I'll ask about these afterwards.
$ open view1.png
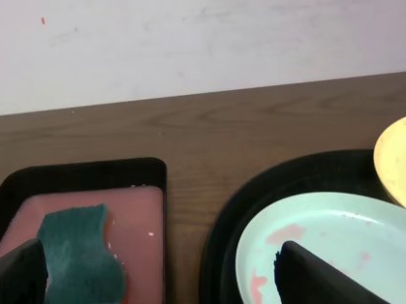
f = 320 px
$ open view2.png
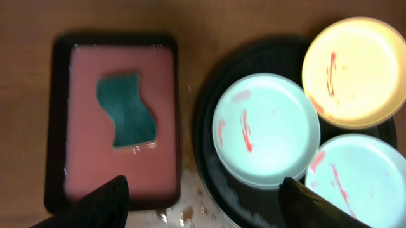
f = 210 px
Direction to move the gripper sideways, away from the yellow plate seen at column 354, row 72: left.
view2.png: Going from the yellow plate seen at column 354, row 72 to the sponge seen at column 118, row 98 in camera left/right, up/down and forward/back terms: 39.9 centimetres to the left, 5.1 centimetres down and 5.4 centimetres back.
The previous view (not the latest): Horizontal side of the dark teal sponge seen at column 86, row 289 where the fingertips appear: right
